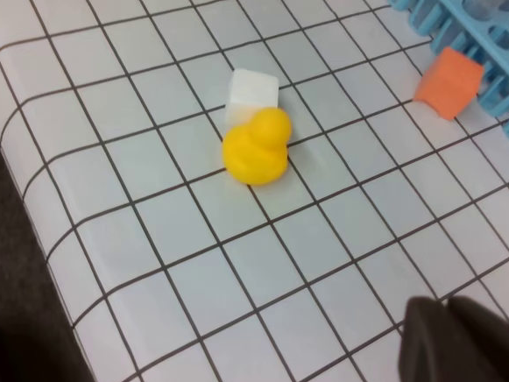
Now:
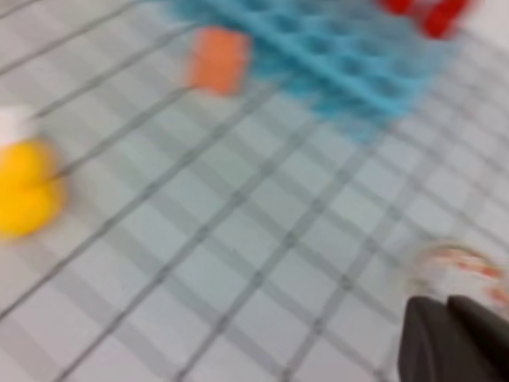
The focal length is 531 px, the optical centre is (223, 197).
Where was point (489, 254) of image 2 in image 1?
out of view
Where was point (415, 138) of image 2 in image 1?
out of view
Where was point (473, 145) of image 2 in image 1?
out of view
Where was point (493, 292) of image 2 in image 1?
out of view
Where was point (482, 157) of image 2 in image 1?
out of view
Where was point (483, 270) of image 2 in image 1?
out of view
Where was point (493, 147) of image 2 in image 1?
out of view
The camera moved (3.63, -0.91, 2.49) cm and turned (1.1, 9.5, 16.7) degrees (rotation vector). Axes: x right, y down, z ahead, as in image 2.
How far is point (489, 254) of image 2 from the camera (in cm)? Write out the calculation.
In image 1: out of view, so can't triangulate
Estimated depth ≈ 36.8 cm
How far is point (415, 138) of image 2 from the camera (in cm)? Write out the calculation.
In image 1: out of view, so can't triangulate
Estimated depth ≈ 40.5 cm
